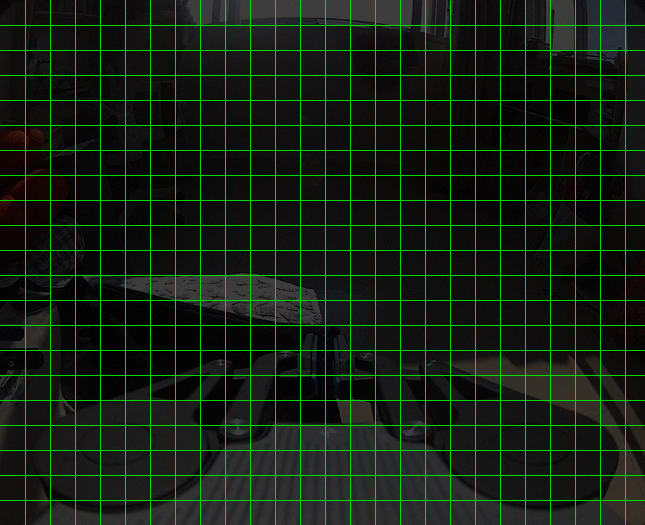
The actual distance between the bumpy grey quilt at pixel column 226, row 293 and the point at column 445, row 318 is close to 0.77 metres.
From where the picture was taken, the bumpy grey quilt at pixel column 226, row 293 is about 0.33 metres away.
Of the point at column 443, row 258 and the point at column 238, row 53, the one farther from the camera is the point at column 238, row 53.
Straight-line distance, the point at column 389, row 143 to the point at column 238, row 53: 1.23 metres.
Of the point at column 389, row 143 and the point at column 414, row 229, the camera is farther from the point at column 389, row 143.
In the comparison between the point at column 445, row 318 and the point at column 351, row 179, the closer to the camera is the point at column 445, row 318.
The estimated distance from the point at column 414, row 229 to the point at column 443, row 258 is 0.26 metres.
